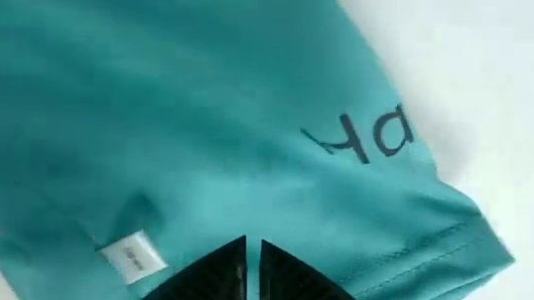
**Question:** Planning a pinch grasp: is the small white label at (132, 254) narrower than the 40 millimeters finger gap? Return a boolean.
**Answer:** True

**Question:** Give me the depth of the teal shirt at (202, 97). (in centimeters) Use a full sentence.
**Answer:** From where the picture was taken, the teal shirt at (202, 97) is about 15.5 centimeters away.

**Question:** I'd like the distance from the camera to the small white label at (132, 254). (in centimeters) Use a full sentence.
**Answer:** The distance from the camera to the small white label at (132, 254) is 16.6 centimeters.

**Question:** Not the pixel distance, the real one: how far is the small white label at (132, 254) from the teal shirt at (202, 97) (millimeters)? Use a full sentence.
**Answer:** In the real scene, the small white label at (132, 254) and the teal shirt at (202, 97) are separated by 63 millimeters, point to point.

